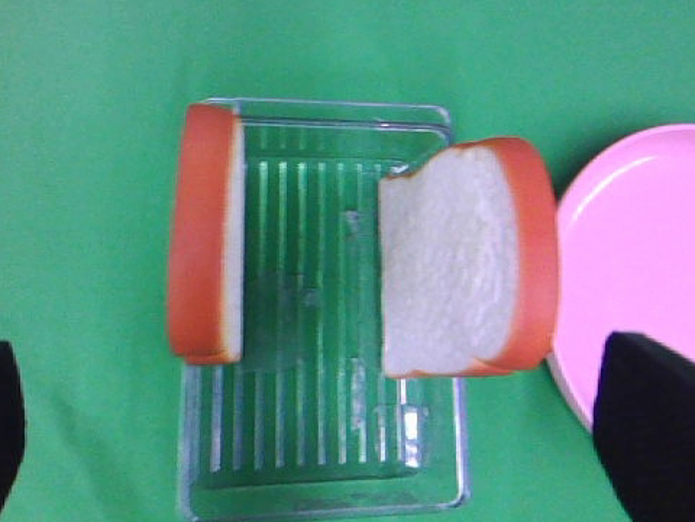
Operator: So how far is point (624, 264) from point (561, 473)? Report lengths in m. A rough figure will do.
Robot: 0.12
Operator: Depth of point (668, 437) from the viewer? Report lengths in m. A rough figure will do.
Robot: 0.11
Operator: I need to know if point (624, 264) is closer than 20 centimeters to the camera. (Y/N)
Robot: N
